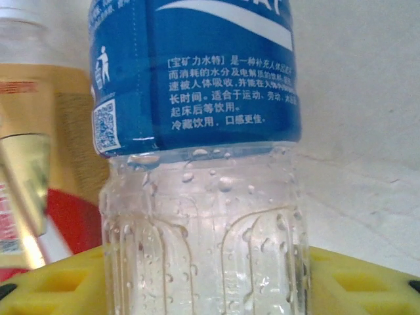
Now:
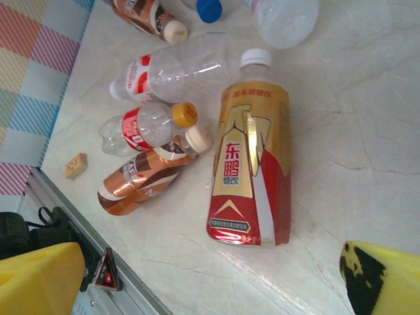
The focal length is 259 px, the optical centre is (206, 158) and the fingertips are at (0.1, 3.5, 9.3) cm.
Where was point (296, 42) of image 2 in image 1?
out of view
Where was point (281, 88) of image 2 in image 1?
[60, 69]
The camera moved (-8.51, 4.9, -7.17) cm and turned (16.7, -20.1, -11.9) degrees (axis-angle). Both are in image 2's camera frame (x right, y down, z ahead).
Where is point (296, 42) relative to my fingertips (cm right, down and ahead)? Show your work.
Match in image 1: out of view, so can't triangulate
Depth by eye ≈ 25.1 cm
Right of the camera = (x - centre x) · depth / focal length = (296 - 206) · 25.1 / 259 = 8.7 cm
Down from the camera = (y - centre y) · depth / focal length = (42 - 158) · 25.1 / 259 = -11.2 cm
From the fingertips = (right, down, depth) - fingertips = (8.7, -11.2, 25.1) - (0.1, 3.5, 9.3) = (8.6, -14.7, 15.8) cm
Is that point where the fingertips would close? no
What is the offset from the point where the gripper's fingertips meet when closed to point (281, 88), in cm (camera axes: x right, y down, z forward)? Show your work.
Match in image 1: (60, 69)
Lens distortion: small
With the camera's turn undone = (60, 69) rotated by (-16.7, 20.1, 11.9) degrees = (179, 138)
Parallax in x = 179 - 281 = -102 px
Pixels from centre = 179 - 206 = -27 px
Depth = (focal length · move right - pixels from centre · move ahead) / parallax = (259 · (-8.51) - (-27) · (-7.17)) / (-102) = (-2204.09 - 193.59) / (-102) = -2397.68 / (-102) = 23.5 cm
Right of the camera = (x - centre x) · depth / focal length = (281 - 206) · 23.5 / 259 = 6.8 cm
Down from the camera = (y - centre y) · depth / focal length = (88 - 158) · 23.5 / 259 = -6.4 cm
From the fingertips = (right, down, depth) - fingertips = (6.8, -6.4, 23.5) - (0.1, 3.5, 9.3) = (6.7, -9.9, 14.2) cm
Is that point where the fingertips would close? no
